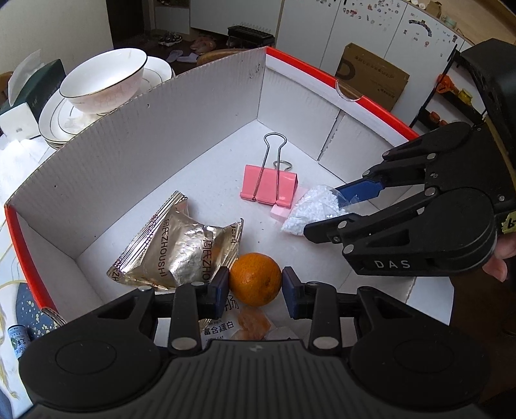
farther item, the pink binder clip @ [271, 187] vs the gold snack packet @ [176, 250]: The pink binder clip.
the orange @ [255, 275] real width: 3.2 cm.
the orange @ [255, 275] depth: 13.8 cm.
